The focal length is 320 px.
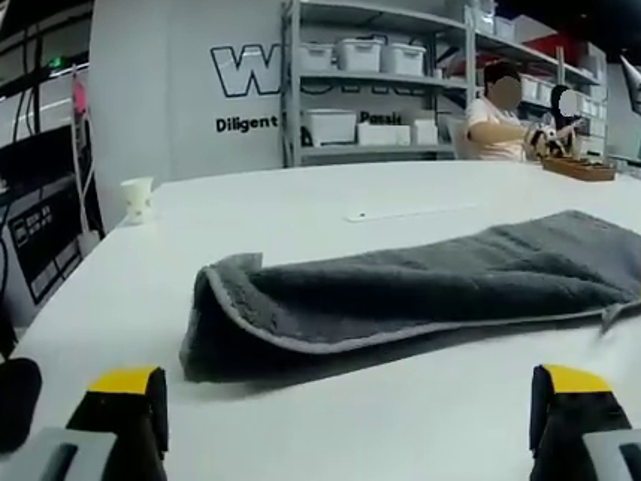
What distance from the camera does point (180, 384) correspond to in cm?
19.7

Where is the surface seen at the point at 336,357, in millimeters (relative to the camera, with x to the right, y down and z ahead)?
(11, 89, 227)

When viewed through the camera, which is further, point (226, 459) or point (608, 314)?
point (608, 314)

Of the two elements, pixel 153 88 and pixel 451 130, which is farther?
pixel 153 88

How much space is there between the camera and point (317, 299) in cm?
24.1

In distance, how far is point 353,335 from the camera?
0.229 metres

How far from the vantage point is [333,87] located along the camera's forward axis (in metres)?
2.623

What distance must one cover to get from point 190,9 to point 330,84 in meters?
1.482

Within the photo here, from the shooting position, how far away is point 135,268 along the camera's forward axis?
0.382 metres

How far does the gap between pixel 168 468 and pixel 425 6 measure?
367.7cm

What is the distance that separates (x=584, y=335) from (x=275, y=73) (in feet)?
9.181

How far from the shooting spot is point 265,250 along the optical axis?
42.5 centimetres

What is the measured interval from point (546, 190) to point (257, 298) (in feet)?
2.885

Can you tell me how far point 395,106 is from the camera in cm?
284.0

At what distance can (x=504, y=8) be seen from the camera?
2694mm

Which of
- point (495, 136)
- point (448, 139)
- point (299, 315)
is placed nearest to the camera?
point (299, 315)

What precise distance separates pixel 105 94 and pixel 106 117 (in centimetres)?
19.3

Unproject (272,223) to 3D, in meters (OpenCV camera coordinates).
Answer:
(-0.081, -0.029, 0.528)

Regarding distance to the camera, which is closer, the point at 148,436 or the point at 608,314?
the point at 148,436

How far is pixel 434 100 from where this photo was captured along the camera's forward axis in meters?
2.864

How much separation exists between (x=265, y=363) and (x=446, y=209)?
0.474m

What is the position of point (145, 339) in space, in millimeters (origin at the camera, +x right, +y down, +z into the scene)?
(-159, 90, 244)

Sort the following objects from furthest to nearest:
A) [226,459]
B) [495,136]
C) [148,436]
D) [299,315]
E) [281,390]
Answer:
1. [495,136]
2. [299,315]
3. [281,390]
4. [226,459]
5. [148,436]
